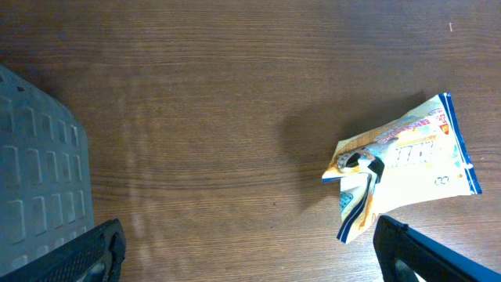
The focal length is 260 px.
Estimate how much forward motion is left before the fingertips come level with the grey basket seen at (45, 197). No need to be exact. About 4 in, forward only.
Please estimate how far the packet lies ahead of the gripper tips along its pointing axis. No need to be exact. Around 7 in to go.
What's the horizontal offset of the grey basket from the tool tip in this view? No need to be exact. Should be 7 in to the left.
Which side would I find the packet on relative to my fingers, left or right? Right!
